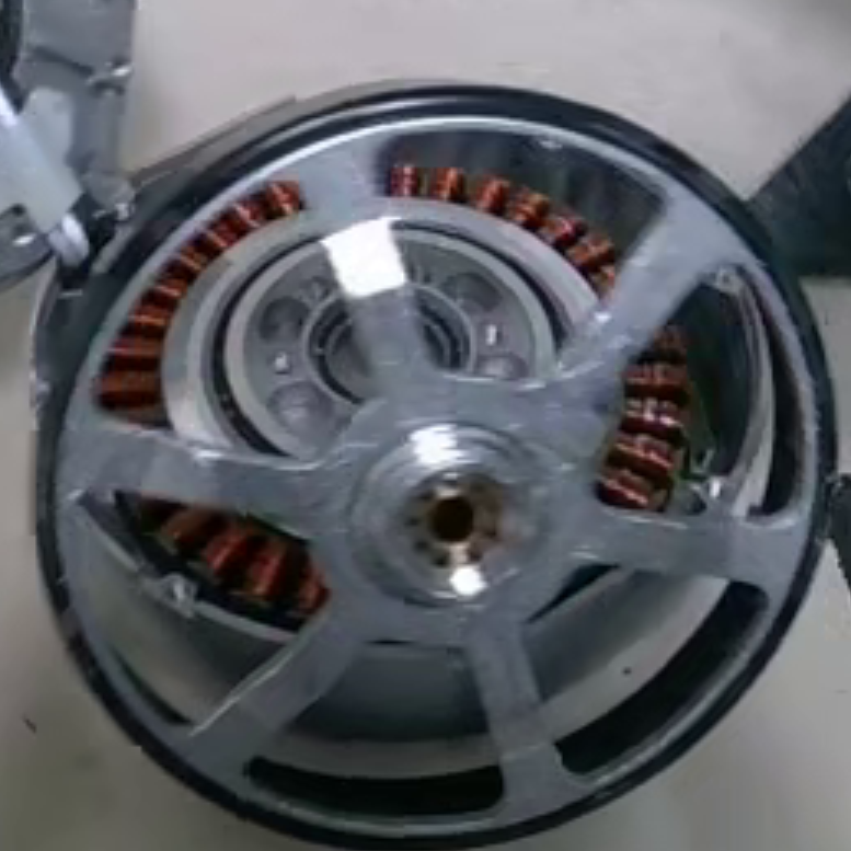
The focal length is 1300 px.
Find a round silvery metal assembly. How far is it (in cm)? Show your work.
Location: (432, 392)
Edges: (37, 468), (832, 468)
Size in pixels = 832 − 37 = 795 px
Actual size ≈ 7.3 cm
Distance from the camera = focal length × actual size / size in pixels = 1300 × 7.3 / 795 = 11.9 cm
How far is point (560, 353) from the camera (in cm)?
11.7
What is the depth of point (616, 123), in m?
0.12
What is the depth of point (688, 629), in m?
0.13
